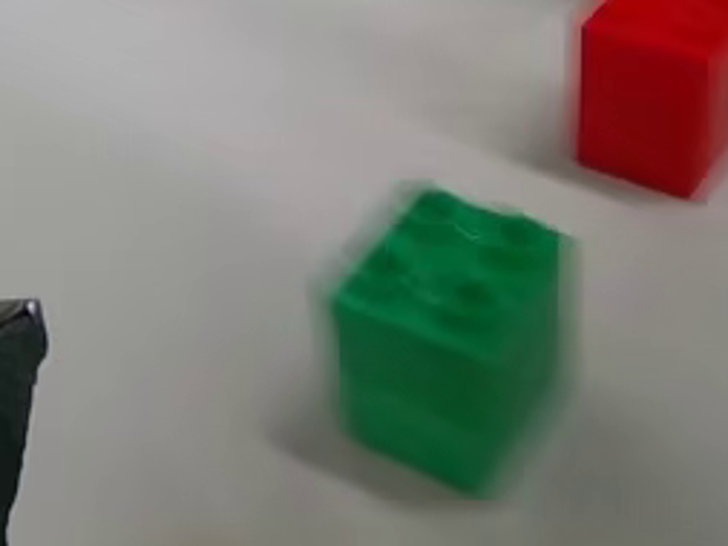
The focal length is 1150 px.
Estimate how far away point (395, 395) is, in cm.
19.4
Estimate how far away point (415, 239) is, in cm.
19.4
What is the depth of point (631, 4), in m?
0.241
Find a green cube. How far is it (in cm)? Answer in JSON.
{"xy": [453, 334], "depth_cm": 18.1}
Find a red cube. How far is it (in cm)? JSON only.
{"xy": [671, 70], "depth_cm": 23.2}
